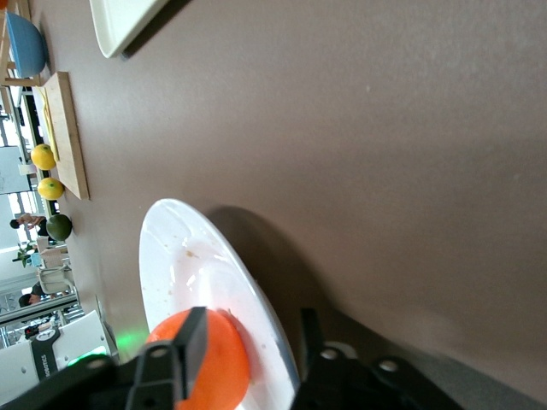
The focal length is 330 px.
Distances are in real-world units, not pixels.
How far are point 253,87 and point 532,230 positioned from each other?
137 mm

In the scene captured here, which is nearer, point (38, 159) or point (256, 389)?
point (256, 389)

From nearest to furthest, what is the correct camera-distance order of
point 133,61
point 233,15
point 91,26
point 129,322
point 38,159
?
point 233,15
point 133,61
point 91,26
point 129,322
point 38,159

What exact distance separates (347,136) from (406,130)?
26 mm

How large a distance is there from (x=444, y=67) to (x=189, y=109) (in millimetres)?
181

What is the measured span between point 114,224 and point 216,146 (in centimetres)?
37.0

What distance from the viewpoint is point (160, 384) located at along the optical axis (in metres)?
0.09

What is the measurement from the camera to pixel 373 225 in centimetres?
13.1

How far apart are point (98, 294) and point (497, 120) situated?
3.083 ft

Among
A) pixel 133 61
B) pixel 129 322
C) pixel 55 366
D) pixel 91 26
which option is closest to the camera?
pixel 133 61

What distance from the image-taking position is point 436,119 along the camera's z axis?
0.342 feet

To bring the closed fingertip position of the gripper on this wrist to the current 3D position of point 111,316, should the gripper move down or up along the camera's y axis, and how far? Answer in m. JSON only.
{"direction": "down", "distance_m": 0.187}

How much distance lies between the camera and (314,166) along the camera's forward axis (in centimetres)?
15.0

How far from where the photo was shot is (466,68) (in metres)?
0.10

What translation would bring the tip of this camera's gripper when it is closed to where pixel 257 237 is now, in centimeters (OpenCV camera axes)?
(0.0, -4.1, 3.4)

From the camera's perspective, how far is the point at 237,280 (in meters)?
0.21

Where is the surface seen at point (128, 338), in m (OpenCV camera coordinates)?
(-0.279, 0.251, 0.622)

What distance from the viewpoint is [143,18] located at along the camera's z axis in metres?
0.24

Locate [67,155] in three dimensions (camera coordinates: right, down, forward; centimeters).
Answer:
(-42.8, -10.6, 67.5)

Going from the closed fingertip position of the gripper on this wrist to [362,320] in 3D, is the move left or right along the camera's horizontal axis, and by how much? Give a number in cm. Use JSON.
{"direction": "right", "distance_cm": 4.9}

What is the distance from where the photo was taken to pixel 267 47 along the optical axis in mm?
159

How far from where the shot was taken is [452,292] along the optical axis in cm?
11.1

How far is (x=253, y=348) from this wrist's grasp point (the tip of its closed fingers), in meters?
0.06

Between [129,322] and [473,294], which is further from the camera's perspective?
[129,322]

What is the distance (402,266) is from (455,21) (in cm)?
8.2

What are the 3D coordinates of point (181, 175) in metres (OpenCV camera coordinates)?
(-0.077, -0.025, 0.270)

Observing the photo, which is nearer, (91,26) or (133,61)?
(133,61)
